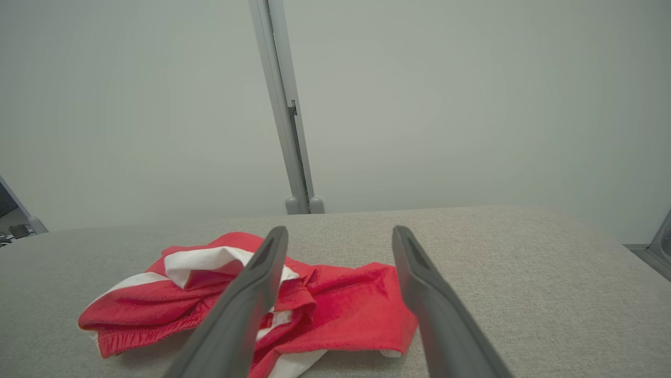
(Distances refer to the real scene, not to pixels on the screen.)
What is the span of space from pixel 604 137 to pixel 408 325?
74.0 centimetres

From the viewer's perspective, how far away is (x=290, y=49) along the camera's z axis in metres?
0.570

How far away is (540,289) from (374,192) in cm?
50.3

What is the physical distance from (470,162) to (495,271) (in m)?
0.453

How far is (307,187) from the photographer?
74.7cm

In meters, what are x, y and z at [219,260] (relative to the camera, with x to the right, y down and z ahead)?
(-0.088, 0.039, 0.196)

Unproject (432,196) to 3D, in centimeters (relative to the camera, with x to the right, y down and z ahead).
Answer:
(27.0, -3.4, 71.4)

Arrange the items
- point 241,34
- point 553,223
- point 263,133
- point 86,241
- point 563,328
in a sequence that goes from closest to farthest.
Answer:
1. point 563,328
2. point 553,223
3. point 86,241
4. point 241,34
5. point 263,133

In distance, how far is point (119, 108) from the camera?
0.672 metres

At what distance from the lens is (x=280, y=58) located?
58.5cm

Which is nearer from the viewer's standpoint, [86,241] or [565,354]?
[565,354]

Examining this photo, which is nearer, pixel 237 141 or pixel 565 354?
pixel 565 354

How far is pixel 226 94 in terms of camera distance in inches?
25.07

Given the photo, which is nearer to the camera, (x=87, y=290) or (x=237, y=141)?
(x=87, y=290)

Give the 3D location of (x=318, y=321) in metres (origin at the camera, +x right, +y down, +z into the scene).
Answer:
(-0.013, 0.089, 0.203)

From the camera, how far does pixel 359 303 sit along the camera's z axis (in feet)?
0.675

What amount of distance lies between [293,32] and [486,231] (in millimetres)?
545

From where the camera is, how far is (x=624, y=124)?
0.562 metres

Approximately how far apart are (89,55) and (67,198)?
0.503m

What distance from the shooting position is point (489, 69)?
21.45 inches

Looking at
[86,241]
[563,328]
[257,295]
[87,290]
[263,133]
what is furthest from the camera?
[263,133]

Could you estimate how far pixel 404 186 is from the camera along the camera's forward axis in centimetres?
70.8

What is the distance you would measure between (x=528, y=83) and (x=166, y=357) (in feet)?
2.521
